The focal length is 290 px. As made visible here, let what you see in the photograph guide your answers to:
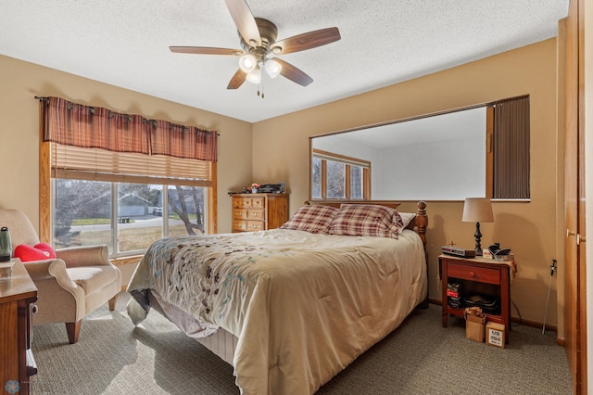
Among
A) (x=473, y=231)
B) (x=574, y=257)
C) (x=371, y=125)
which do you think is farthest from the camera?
(x=371, y=125)

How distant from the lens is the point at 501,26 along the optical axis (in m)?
2.29

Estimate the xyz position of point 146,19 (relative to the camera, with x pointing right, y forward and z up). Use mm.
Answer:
(-1145, 2209, 1357)

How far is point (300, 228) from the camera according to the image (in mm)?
3340

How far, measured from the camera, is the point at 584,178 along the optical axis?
1260mm

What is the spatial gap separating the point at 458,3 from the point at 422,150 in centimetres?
148

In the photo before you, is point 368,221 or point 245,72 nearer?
point 245,72

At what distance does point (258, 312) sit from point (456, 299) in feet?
6.53

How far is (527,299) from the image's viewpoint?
8.48ft

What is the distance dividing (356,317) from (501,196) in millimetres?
1921

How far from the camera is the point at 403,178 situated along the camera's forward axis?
132 inches

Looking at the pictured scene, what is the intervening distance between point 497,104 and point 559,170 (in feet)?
2.67

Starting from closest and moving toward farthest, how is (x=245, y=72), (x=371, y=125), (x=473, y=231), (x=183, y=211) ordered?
(x=245, y=72), (x=473, y=231), (x=371, y=125), (x=183, y=211)

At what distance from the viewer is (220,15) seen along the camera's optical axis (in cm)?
213

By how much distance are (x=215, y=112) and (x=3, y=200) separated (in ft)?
8.85

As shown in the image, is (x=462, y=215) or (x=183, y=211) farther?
(x=183, y=211)

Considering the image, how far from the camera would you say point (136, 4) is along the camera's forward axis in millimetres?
2033

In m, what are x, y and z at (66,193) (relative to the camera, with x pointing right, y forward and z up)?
(-2.59, 3.25, 0.05)

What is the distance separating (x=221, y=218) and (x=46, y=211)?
2.12 m

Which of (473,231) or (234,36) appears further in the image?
(473,231)

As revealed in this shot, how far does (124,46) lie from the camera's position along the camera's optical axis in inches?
102

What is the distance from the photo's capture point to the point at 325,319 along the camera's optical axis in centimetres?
163

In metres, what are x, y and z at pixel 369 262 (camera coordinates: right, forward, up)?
(0.52, 2.04, -0.46)
